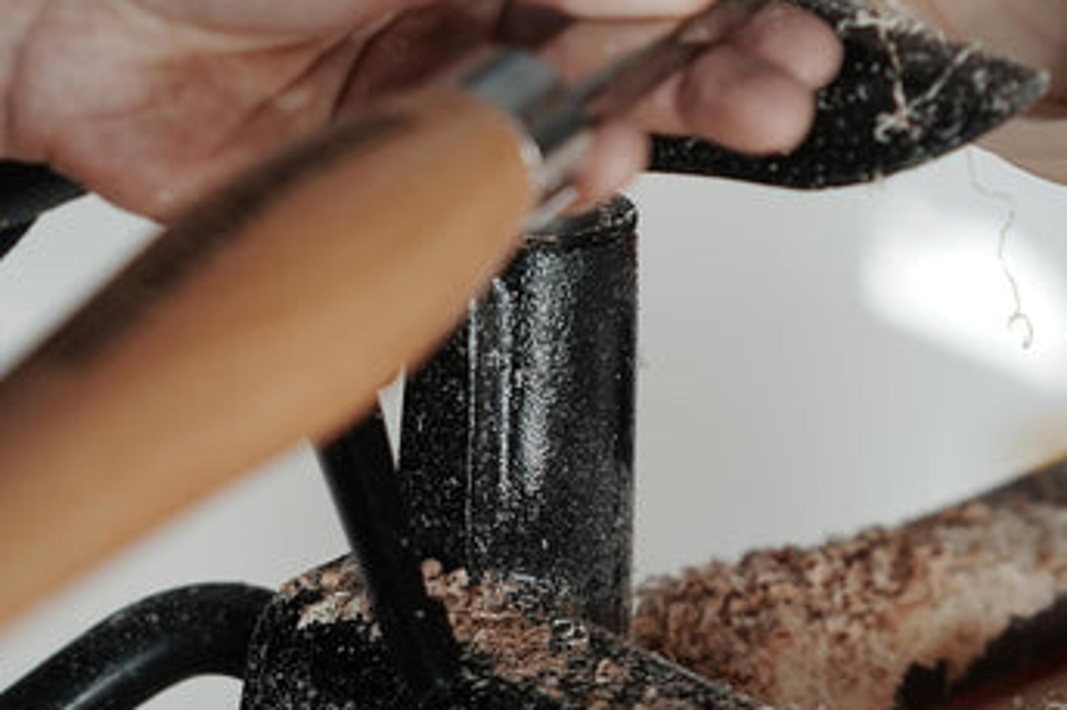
The metal ferrule at pixel (535, 113) vs the black cylindrical housing at pixel (538, 423), which is nearer the lens? -> The metal ferrule
9 centimetres: is the black cylindrical housing at pixel (538, 423) wider than that? Answer yes or no. -> No
